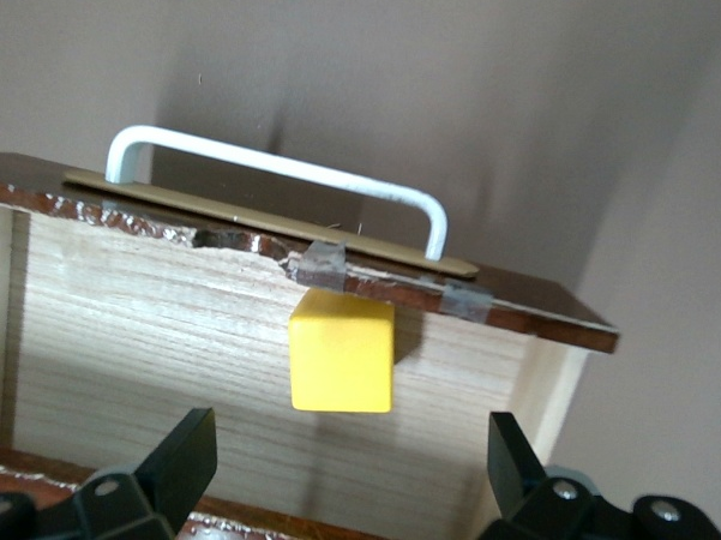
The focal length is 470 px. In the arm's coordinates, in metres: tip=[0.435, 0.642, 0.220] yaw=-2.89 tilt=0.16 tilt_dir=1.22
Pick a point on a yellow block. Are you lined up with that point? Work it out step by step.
Yellow block: at (340, 333)
Where the gripper would land: (373, 350)
Error right in the image ≈ -0.015 m
Error up in the image ≈ 0.009 m
Image right, in the arm's axes = (cos(yaw), sin(yaw)) = (cos(-2.89), sin(-2.89)) = (-0.969, -0.249)
Image up, in the arm's axes = (-sin(yaw), cos(yaw)) = (0.249, -0.969)
Move = error right × image right + error up × image up = -0.015 × (-0.969, -0.249) + 0.009 × (0.249, -0.969) = (0.017, -0.005) m
Target = tip + move = (0.435, 0.642) + (0.017, -0.005) = (0.452, 0.637) m
Distance to move = √(0.017² + (-0.005)²) = 0.018 m
Lined up (within 0.02 m)? 0.018 < 0.02, so yes
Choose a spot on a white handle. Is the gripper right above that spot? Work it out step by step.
White handle: at (126, 144)
Where the gripper would land: (373, 350)
Error right in the image ≈ -0.118 m
Error up in the image ≈ 0.096 m
Image right, in the arm's axes = (cos(yaw), sin(yaw)) = (cos(-2.89), sin(-2.89)) = (-0.969, -0.249)
Image up, in the arm's axes = (-sin(yaw), cos(yaw)) = (0.249, -0.969)
Move = error right × image right + error up × image up = -0.118 × (-0.969, -0.249) + 0.096 × (0.249, -0.969) = (0.138, -0.064) m
Target = tip + move = (0.435, 0.642) + (0.138, -0.064) = (0.573, 0.578) m
Distance to move = √(0.138² + (-0.064)²) = 0.152 m
Lined up (within 0.02 m)? 0.152 ≥ 0.02, so no
